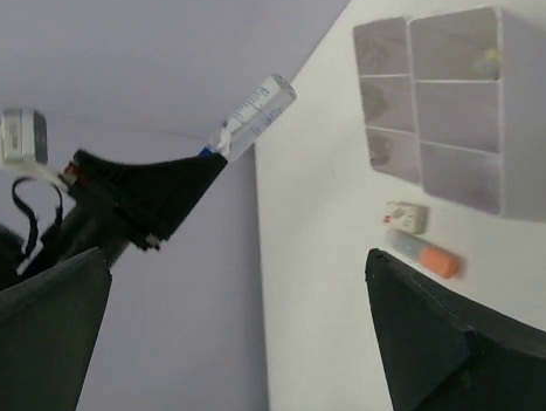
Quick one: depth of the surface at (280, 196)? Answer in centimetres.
90.6 centimetres
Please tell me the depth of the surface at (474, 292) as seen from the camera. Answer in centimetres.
46.4 centimetres
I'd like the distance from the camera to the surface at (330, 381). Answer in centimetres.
67.2 centimetres
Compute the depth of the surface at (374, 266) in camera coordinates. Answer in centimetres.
14.2 centimetres
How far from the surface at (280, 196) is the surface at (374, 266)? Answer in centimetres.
76.5 centimetres
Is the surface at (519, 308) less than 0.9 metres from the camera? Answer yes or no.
Yes
